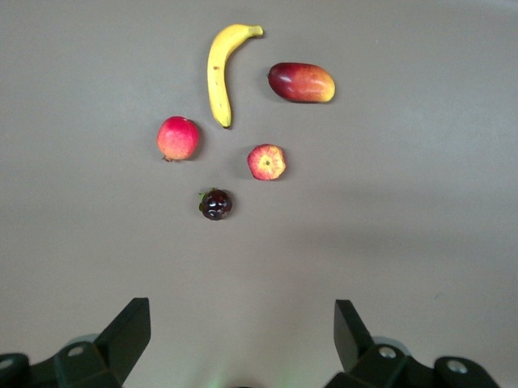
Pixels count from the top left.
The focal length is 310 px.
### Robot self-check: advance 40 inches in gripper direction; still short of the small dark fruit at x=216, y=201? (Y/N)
N.

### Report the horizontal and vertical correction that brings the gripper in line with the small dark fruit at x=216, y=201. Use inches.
3.0 inches to the left / 0.6 inches up.

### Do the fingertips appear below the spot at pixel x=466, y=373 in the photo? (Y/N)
N.

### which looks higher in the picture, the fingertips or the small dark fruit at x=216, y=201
The small dark fruit at x=216, y=201.

